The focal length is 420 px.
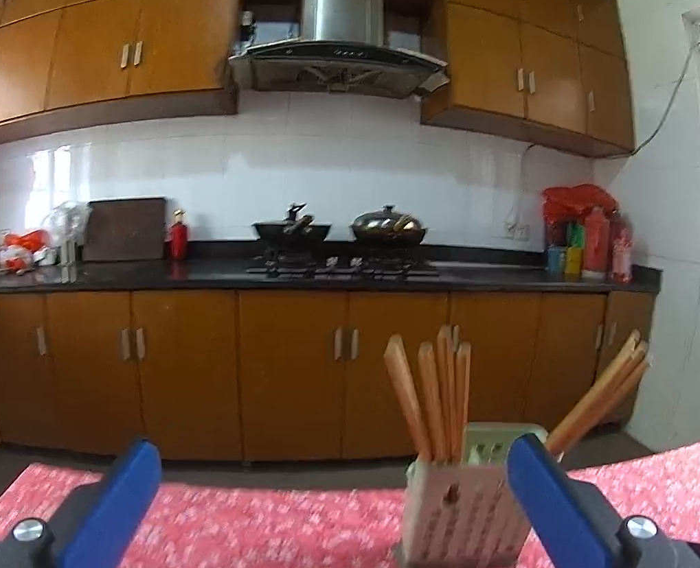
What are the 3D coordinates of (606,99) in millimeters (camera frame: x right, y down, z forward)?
(1356, -1013, 1783)

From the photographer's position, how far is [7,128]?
1.432 meters

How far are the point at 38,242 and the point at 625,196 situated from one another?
10.274 feet

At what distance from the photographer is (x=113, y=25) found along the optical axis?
1.366m

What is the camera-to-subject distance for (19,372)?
1.302 meters

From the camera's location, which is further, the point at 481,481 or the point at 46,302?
the point at 46,302

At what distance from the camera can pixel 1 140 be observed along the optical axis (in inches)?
61.99

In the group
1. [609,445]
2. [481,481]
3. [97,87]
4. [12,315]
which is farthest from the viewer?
[609,445]

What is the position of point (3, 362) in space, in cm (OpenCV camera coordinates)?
(-142.9, 28.5, 128.3)

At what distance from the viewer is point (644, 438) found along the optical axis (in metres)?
1.710

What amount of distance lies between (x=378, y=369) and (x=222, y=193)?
109.9cm

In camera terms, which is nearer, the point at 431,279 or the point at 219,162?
the point at 431,279

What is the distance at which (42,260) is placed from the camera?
1.687m

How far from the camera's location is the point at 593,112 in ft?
5.841

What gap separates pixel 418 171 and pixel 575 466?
5.236ft

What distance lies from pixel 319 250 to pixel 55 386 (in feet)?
4.043

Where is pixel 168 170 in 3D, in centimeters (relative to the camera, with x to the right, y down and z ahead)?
(-86.7, -56.6, 186.2)

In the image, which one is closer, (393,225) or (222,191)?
(393,225)

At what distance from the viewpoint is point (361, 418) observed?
1565 mm

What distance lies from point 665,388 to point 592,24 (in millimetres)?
1959

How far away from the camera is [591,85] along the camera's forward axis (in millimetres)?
1759

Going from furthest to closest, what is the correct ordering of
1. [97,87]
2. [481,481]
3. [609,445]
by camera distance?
[609,445] > [97,87] > [481,481]

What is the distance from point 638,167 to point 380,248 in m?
1.535
